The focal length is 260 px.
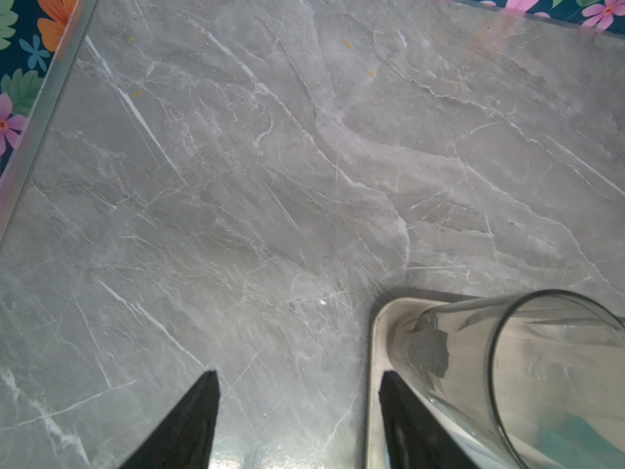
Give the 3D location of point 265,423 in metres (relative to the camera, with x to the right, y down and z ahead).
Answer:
(-0.042, 0.153, 0.226)

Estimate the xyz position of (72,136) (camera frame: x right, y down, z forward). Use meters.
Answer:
(-0.247, -0.095, 0.261)

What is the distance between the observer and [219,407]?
0.735ft

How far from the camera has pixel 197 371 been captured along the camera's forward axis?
0.228m

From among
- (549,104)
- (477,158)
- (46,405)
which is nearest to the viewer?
(46,405)

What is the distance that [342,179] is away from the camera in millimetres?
289

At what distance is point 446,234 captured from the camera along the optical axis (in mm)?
290

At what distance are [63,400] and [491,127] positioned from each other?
0.510m

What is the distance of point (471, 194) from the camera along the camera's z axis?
30.6 cm

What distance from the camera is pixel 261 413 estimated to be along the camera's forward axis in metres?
0.227

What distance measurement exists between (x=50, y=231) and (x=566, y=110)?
60.2 centimetres

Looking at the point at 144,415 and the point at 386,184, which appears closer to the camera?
the point at 144,415

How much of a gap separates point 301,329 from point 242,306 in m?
0.059

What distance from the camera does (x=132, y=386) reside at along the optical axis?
0.218 m

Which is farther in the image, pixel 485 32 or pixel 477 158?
pixel 485 32

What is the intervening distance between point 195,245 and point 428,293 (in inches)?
9.34

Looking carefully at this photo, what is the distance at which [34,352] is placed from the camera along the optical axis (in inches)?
8.42
